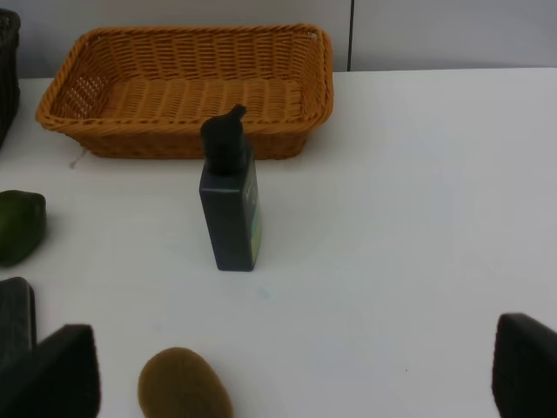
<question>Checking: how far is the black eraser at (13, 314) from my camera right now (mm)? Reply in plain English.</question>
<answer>The camera sees the black eraser at (13, 314) at a depth of 421 millimeters.</answer>
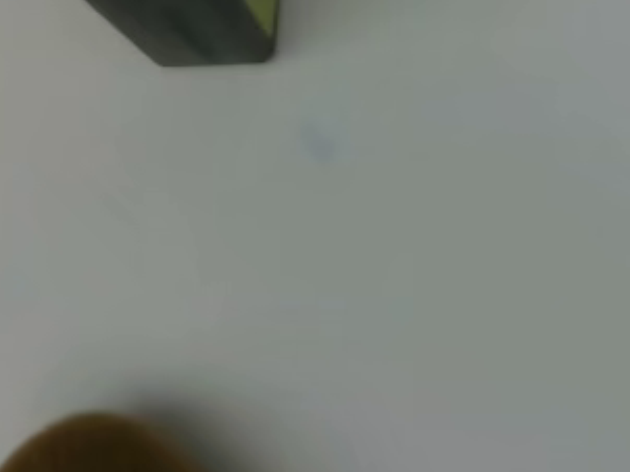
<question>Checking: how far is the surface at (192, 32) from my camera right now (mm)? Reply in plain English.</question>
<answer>The camera sees the surface at (192, 32) at a depth of 309 millimeters.</answer>
